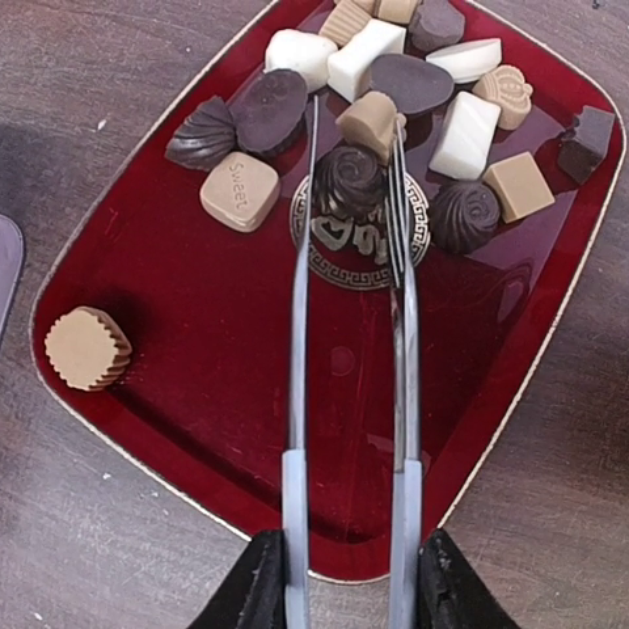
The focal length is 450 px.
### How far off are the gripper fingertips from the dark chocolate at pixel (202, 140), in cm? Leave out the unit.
13.7

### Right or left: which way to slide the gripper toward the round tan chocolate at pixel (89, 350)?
left

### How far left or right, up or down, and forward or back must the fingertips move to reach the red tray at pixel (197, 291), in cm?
left by 5.7, up by 2.9, forward by 8.8

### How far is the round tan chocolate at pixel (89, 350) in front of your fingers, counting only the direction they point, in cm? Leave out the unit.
5.7

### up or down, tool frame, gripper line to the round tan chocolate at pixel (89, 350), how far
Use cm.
up by 2.0

